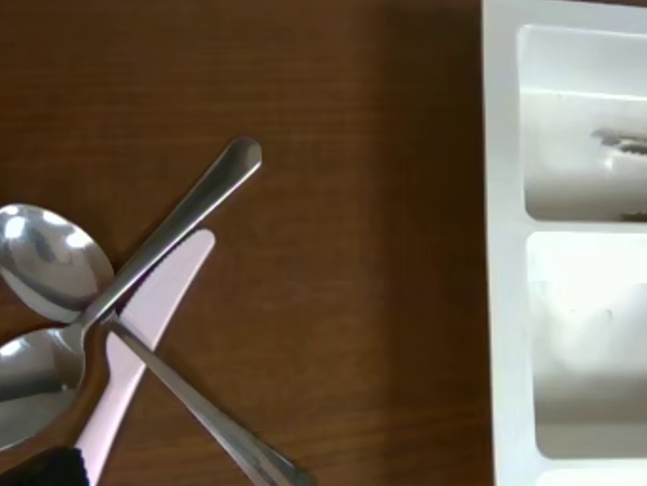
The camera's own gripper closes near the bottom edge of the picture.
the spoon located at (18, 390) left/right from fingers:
Left by 16.0 centimeters
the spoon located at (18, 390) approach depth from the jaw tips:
14.4 centimeters
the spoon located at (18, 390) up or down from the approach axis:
Down
